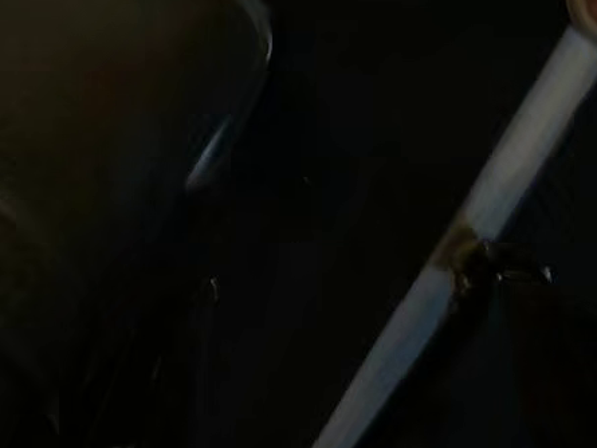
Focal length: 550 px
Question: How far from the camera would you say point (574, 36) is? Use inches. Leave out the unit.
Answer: 19.2

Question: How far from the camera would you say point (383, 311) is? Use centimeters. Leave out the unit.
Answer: 66.2

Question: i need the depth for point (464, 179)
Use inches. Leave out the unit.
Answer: 22.4

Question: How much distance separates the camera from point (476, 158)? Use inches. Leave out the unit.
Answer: 22.1

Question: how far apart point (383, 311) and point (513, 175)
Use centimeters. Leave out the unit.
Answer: 23.0

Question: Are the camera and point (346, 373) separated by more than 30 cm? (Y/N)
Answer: Y

